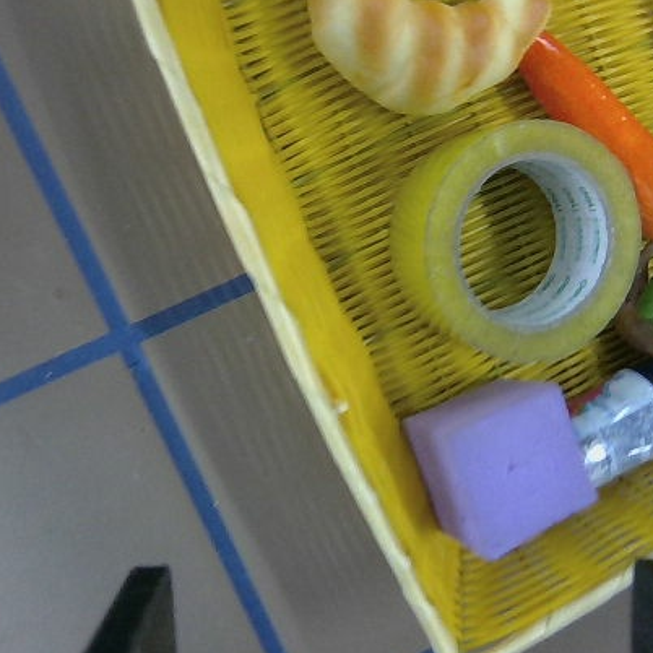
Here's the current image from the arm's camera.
With the gripper as reference, the small bottle located at [631, 419] sits to the right.
Only counting the approach direction, the yellow tray located at [233, 174] is forward of the fingertip plane by 10.8 centimeters.
For the fingers to line up with the yellow tray located at [233, 174], the hand should shift 5.0 centimeters to the left.
